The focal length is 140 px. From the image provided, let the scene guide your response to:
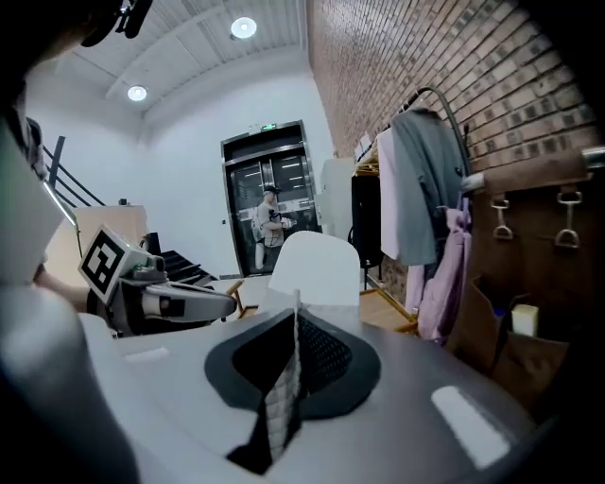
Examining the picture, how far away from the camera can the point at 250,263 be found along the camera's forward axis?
323.3 cm

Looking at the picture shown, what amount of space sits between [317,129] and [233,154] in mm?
2042

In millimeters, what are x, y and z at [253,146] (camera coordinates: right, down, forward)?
(-1052, -2188, 2920)

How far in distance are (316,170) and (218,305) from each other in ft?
10.24

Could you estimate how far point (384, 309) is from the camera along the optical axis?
46.9 centimetres

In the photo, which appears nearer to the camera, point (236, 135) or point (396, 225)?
point (396, 225)

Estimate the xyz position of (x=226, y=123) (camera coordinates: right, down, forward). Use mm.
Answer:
(-1765, -2834, 2697)

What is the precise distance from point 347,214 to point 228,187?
2.63 metres

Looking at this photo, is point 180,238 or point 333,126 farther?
point 180,238

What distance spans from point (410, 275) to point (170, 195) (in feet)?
15.41

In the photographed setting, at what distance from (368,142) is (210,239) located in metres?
3.51

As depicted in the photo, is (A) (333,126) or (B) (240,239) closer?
(A) (333,126)

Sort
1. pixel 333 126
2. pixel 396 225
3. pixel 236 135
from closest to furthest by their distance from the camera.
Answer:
pixel 396 225
pixel 333 126
pixel 236 135

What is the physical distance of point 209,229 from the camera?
9.925 ft

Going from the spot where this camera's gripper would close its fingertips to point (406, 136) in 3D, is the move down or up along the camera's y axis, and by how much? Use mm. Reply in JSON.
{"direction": "up", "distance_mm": 401}

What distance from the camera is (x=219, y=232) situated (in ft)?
9.95

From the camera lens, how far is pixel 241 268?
10.163 feet

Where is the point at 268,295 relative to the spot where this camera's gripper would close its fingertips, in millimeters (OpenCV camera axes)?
(-24, 5, 35)

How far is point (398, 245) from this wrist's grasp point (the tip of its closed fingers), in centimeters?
48.2

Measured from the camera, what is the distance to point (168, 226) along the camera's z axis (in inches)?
118.25

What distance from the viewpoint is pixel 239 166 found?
3.02m

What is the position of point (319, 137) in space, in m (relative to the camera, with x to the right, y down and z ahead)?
(0.463, -2.239, 2.734)

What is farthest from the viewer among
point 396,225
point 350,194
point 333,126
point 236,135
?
point 236,135

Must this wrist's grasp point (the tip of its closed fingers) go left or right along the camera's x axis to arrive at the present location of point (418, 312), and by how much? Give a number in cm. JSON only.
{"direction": "right", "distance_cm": 39.6}

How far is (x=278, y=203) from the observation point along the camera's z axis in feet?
10.15

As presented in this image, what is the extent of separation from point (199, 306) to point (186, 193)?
4.02m

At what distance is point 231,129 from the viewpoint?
272.5 centimetres
